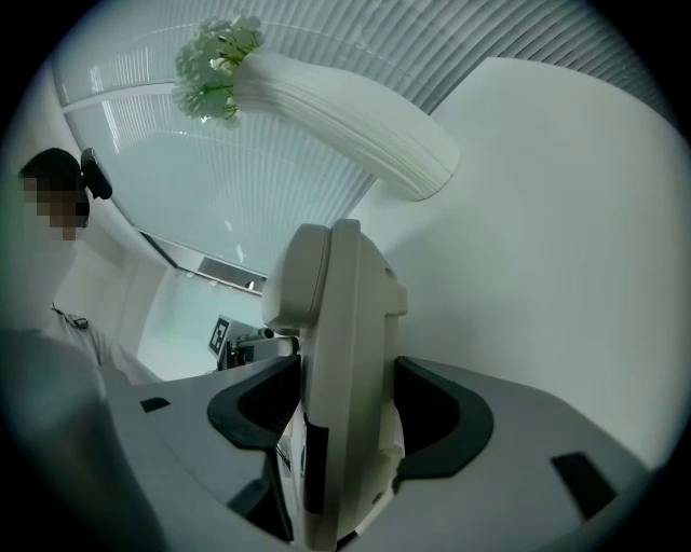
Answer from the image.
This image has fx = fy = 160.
When pixel column 438, row 283 and pixel column 379, row 358 are compared by camera distance, the farther is pixel column 438, row 283.
When pixel column 368, row 261 and pixel column 368, row 216 are compared by camera distance, the farther is pixel column 368, row 216.
When pixel column 254, row 179 and pixel column 383, row 278 are compared by camera distance, the farther is pixel column 254, row 179.
In this image, the depth of pixel column 455, row 329 is roughly 10 cm.
